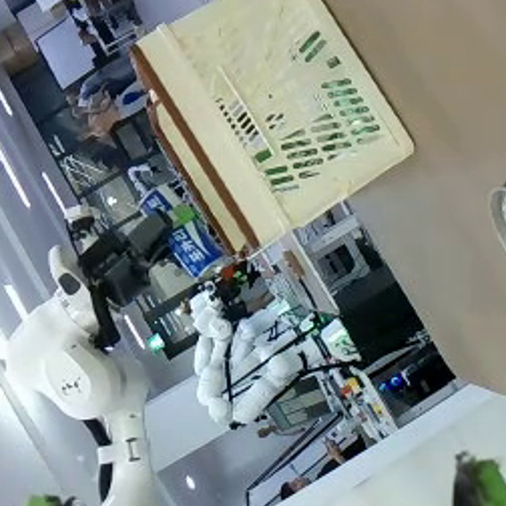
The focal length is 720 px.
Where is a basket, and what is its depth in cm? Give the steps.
Location: (276, 121)
Opposite edges: (205, 7), (326, 208)
Size in pixels = √((326 - 205)² + (208 - 7)²) = 235 px
Real size ≈ 24.9 cm
Depth = focal length × real size / size in pixels = 720 × 24.9 / 235 = 76.3 cm
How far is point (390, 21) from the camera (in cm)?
61.7
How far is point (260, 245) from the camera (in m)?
0.73
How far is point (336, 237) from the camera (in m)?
3.99
